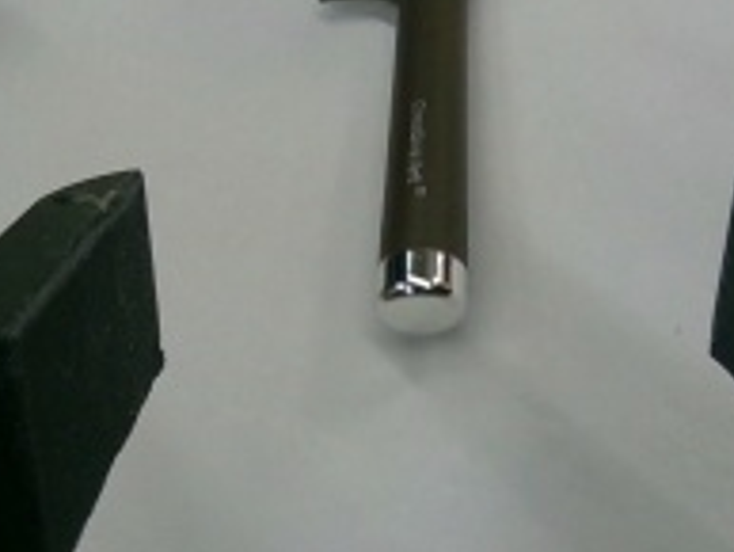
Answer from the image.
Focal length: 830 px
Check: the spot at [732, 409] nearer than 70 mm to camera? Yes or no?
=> No
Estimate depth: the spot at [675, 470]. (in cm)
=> About 14.8 cm
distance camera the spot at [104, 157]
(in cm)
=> About 24.0 cm
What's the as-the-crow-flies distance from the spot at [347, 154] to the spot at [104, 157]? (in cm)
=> About 7.7 cm
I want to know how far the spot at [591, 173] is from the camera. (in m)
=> About 0.186 m
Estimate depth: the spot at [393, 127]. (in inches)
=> About 7.6 in
